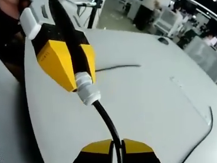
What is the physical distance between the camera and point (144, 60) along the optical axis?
0.586 meters

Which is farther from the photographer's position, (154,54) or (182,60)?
(182,60)

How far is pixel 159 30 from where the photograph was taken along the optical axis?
2.493m

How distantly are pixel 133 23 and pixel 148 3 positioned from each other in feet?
2.679

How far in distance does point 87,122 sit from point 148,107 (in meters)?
0.200

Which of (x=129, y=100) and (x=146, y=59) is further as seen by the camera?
(x=146, y=59)

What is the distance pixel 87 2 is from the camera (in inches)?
20.82

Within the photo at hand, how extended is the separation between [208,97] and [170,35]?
2.354 metres

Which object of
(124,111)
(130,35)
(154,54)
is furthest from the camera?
(130,35)

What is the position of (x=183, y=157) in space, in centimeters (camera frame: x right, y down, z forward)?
(22.1, 22.8, 27.2)

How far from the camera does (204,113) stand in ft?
1.470

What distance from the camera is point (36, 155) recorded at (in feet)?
0.663

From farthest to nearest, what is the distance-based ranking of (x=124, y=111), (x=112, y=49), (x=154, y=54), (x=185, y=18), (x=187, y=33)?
(x=185, y=18) > (x=187, y=33) > (x=154, y=54) > (x=112, y=49) > (x=124, y=111)

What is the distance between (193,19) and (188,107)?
4.144 metres

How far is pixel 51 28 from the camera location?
0.334ft

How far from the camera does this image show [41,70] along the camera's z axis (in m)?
0.351

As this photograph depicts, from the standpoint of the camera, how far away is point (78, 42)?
5.00 inches

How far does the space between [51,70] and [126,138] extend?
0.255 m

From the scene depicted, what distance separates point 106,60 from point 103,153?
1.414ft

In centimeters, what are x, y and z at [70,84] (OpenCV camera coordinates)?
(-3.3, 0.3, 10.5)

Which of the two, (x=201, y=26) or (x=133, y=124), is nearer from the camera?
(x=133, y=124)

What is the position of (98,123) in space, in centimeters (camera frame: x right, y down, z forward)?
(-2.6, 10.2, 29.3)

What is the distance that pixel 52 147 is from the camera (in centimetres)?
21.7
